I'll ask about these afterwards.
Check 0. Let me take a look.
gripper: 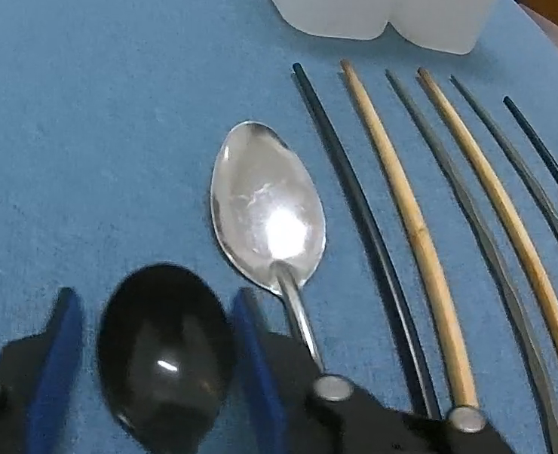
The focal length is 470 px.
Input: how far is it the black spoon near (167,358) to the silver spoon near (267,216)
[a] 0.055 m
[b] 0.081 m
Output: a
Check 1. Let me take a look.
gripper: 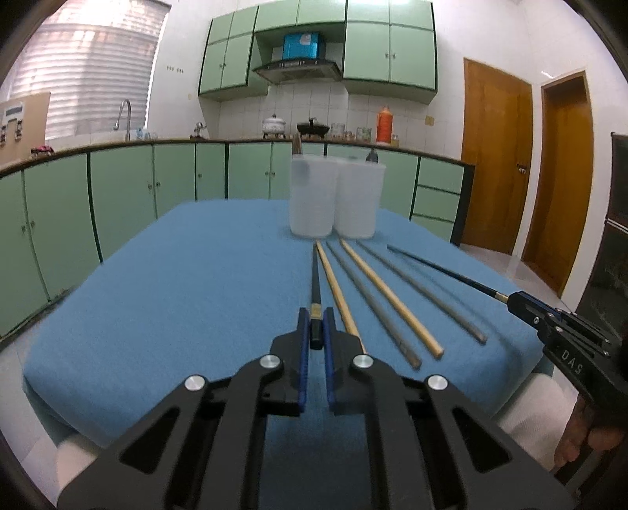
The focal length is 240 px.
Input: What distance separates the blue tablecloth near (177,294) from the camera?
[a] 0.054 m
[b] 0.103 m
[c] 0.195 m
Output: c
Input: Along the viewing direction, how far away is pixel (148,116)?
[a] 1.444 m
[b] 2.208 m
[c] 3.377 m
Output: a
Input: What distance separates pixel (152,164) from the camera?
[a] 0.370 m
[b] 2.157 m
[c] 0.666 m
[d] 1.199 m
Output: d
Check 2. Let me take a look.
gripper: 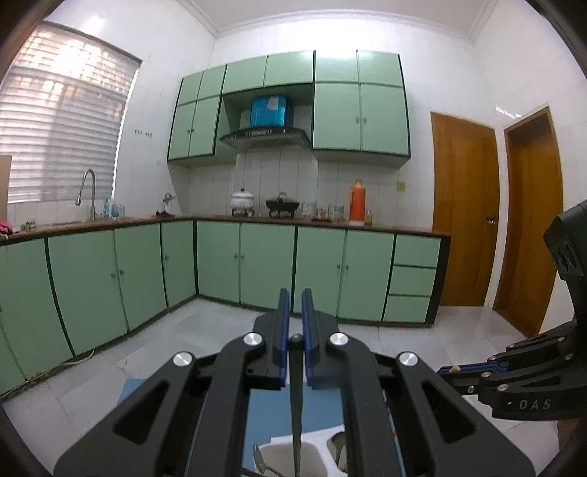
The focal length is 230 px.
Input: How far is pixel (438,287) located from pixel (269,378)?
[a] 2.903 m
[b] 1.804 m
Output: b
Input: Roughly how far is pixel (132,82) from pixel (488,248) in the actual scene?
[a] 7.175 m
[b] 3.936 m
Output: b
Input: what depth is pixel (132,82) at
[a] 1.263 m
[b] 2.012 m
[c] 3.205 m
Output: a
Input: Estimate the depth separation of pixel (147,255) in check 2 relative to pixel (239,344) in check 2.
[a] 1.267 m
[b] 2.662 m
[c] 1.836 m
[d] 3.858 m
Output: a
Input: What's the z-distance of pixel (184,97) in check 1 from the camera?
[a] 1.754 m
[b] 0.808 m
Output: a
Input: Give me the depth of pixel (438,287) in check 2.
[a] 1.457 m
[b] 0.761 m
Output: a
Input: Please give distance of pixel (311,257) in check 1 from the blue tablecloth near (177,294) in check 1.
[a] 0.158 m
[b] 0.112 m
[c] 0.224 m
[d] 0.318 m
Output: a
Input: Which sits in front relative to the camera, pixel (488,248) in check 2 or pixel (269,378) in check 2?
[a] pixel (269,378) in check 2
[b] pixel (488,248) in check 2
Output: a
